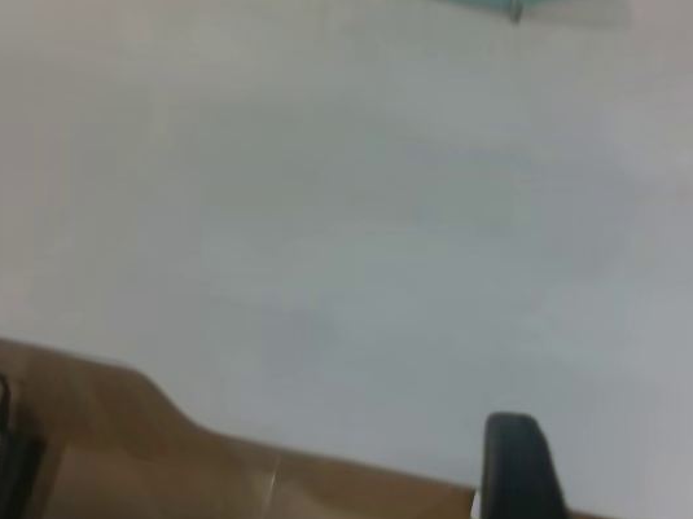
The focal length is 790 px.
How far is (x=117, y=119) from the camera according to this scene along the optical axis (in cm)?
46.0

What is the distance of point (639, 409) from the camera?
0.40 meters

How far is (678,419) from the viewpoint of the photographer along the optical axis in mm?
401

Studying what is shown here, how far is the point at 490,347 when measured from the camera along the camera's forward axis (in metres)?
0.41

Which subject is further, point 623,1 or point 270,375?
point 623,1

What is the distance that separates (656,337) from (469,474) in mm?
123

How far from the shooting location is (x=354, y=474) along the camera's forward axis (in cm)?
39.6

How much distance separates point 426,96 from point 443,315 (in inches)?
5.20

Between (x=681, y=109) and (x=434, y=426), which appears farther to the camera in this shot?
(x=681, y=109)

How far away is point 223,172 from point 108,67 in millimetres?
97

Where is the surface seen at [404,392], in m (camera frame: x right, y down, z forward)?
(0.030, 0.070, 0.408)

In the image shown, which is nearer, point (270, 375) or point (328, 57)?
point (270, 375)

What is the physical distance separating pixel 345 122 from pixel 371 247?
7.8cm

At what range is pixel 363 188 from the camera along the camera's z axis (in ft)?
1.46

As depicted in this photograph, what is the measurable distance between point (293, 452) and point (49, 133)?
0.752ft

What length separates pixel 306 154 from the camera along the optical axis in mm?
451

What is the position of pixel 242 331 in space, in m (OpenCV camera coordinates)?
(-0.055, 0.039, 0.419)

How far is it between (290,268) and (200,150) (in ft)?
0.29

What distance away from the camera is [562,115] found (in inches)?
17.98

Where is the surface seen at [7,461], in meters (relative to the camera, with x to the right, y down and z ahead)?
(-0.170, 0.101, 0.399)

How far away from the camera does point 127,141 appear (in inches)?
17.95
